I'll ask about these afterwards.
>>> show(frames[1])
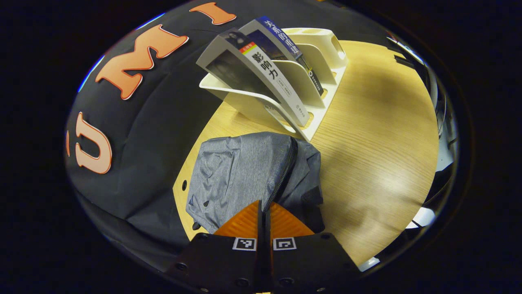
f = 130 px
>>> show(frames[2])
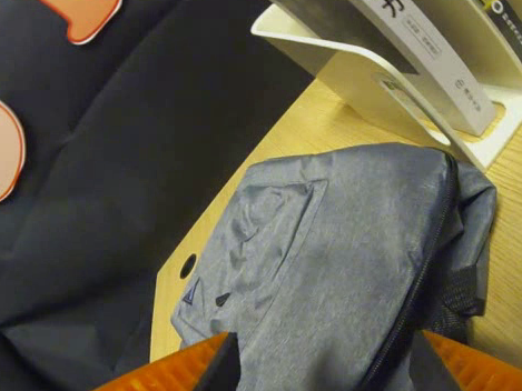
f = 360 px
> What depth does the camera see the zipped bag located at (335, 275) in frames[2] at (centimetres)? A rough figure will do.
26 centimetres
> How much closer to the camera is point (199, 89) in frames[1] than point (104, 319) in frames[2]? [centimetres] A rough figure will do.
29 centimetres
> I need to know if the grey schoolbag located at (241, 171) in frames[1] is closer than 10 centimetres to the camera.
No
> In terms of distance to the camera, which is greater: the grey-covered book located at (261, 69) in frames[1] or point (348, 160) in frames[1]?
Point (348, 160) in frames[1]
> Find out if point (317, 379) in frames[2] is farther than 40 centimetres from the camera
No
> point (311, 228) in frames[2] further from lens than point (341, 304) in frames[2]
Yes
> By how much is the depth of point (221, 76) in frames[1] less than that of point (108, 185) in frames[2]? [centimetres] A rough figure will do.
43 centimetres
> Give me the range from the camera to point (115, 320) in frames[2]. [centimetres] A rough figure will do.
79 centimetres
